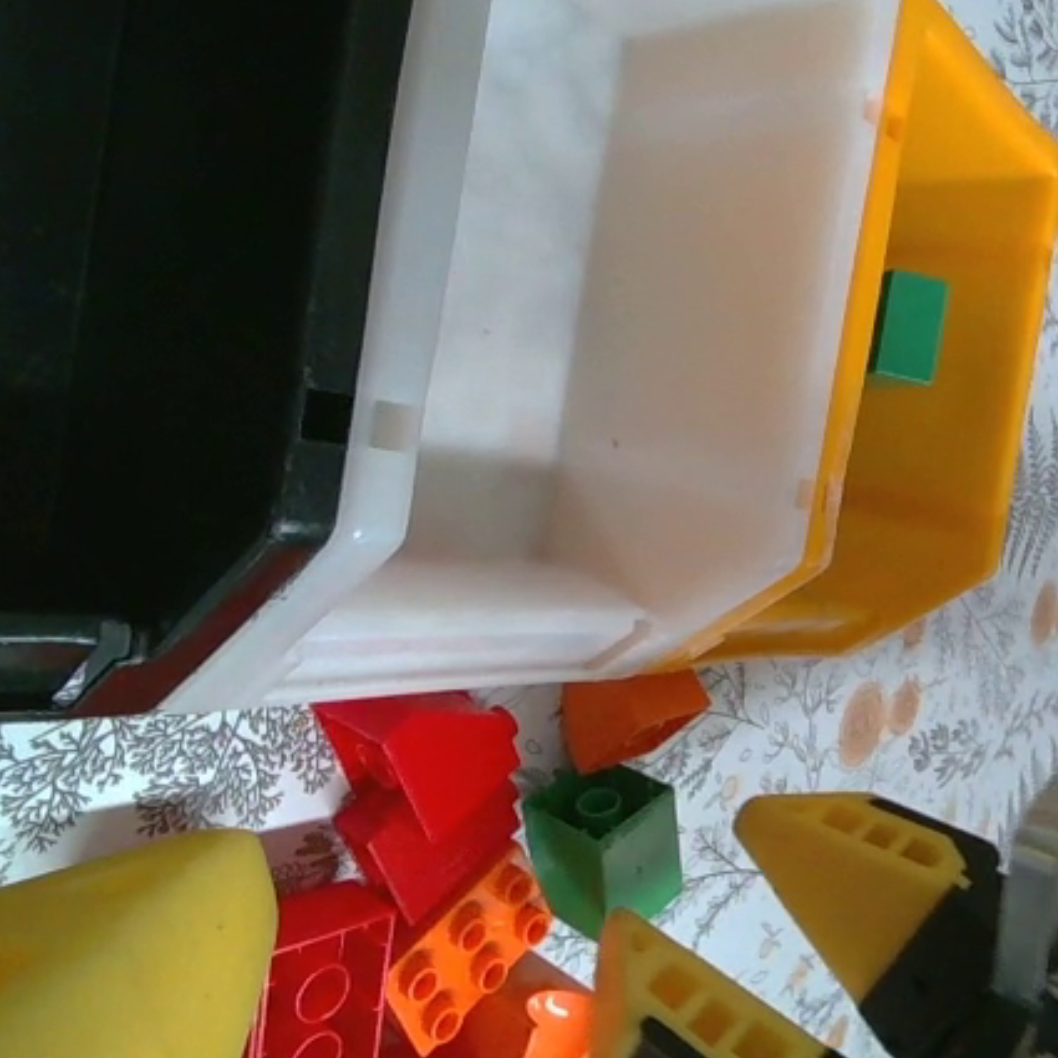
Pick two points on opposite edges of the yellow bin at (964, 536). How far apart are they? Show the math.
Actual span ≈ 18.2 cm
Edge pixels: (823, 653), (1012, 94)
Span in the image = √((1012 - 823)² + (653 - 94)²) = 590 px
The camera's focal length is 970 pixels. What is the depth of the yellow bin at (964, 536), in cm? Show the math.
Distance = focal length · actual span / span in the image = 970 · 18.2 / 590 = 29.9 cm
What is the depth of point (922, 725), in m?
0.484
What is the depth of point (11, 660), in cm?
13.9
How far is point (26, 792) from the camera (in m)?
0.182
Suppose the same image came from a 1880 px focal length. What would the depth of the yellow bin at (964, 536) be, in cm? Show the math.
Distance = focal length · actual span / span in the image = 1880 · 18.2 / 590 = 58.0 cm
